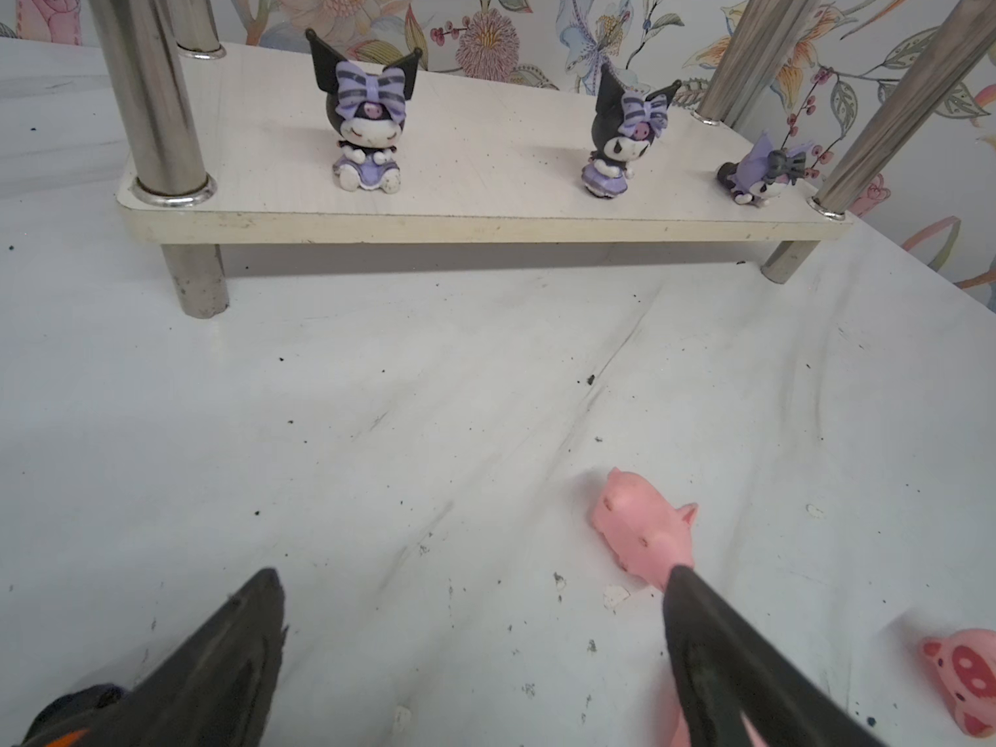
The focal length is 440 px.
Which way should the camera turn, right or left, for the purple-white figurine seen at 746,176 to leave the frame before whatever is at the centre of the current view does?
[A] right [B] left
[B]
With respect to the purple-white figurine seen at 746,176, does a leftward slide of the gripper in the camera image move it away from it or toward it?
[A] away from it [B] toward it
[A]
